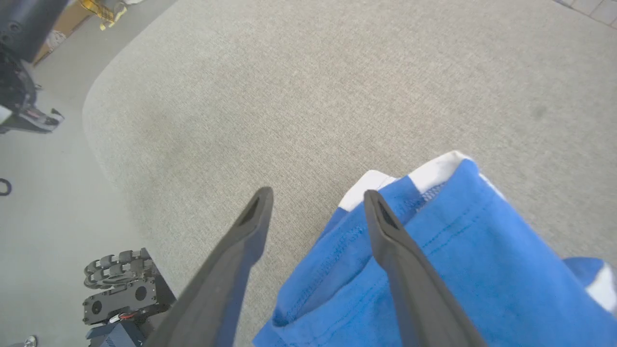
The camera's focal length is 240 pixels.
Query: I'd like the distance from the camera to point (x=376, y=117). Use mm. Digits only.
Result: 211
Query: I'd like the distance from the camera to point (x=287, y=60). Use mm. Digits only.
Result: 255
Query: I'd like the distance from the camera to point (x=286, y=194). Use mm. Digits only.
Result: 210
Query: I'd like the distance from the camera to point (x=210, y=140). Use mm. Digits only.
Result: 249
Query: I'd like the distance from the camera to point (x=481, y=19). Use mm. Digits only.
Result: 230
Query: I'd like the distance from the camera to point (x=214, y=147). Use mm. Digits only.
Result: 245
